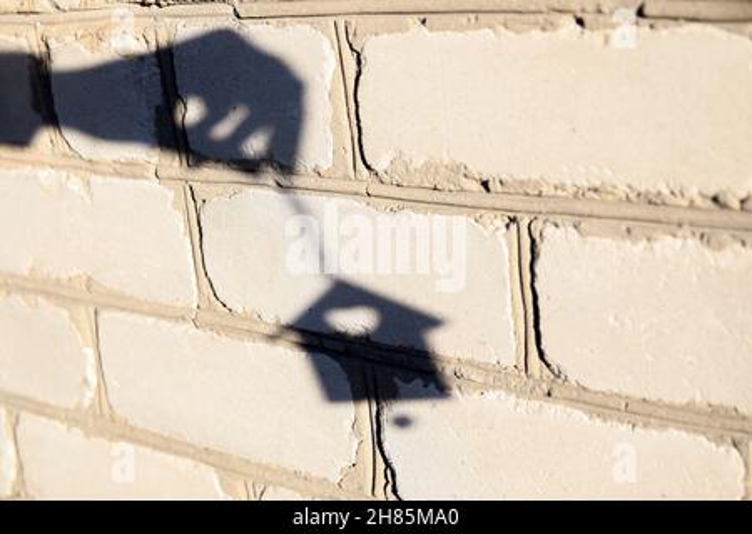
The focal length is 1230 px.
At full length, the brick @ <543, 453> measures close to 0.251 metres.
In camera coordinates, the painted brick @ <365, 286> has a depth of 0.880 metres.
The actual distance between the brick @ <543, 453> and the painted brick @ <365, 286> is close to 0.173 metres.
